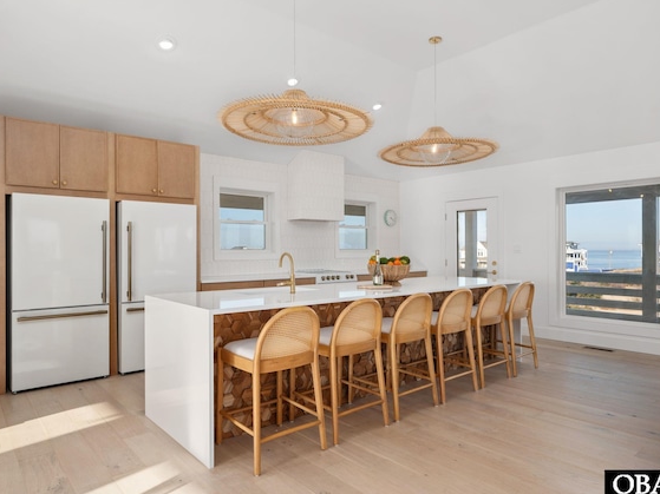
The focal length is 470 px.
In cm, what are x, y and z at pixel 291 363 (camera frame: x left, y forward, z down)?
(22, 265, 67)

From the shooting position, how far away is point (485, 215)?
685 cm

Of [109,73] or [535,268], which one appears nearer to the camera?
[109,73]

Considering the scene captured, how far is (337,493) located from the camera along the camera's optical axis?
90.5 inches

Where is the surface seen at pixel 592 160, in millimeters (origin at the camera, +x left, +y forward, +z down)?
(-3195, 5793, -1053)

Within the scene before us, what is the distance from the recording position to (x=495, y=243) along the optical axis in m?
6.72

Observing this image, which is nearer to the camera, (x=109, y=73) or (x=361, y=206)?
(x=109, y=73)

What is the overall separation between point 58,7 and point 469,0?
11.1 feet

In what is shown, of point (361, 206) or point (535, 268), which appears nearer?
point (535, 268)

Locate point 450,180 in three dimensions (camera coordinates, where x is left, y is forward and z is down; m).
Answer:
(-1.85, 7.24, -1.02)

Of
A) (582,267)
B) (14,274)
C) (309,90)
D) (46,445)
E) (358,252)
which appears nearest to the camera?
(46,445)

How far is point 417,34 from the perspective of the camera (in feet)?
15.5

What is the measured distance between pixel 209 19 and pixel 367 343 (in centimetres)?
308

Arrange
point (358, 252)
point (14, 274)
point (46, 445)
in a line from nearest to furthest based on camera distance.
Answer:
point (46, 445)
point (14, 274)
point (358, 252)

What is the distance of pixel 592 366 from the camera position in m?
4.82

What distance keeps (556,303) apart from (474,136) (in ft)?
7.96

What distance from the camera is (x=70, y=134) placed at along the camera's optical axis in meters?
4.13

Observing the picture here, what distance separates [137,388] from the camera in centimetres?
396

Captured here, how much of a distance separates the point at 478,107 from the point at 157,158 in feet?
12.6

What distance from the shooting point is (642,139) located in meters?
5.36

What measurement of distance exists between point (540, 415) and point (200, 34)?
13.6 feet

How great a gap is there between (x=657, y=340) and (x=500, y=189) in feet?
8.52

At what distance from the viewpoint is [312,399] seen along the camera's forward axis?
3273mm
